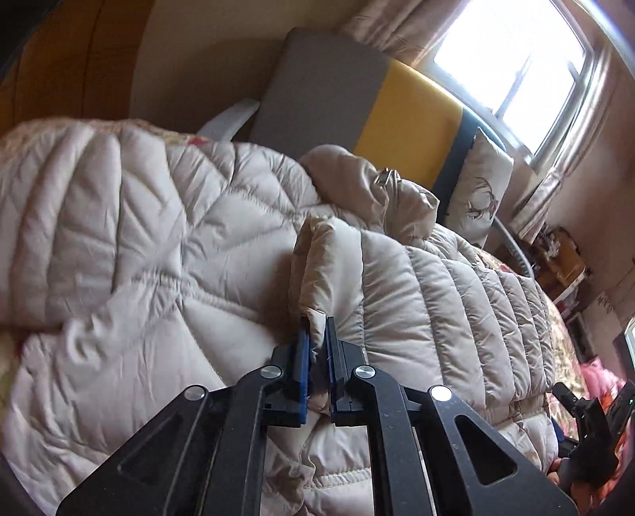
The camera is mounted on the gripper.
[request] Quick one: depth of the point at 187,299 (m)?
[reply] about 0.092 m
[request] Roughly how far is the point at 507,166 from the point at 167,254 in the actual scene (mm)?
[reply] about 1240 mm
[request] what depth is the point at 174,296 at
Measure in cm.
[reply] about 9.0 cm
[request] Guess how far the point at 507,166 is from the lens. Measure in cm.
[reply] about 79.1 cm
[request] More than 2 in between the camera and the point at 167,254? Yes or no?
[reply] yes
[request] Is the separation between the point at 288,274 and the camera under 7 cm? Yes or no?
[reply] no
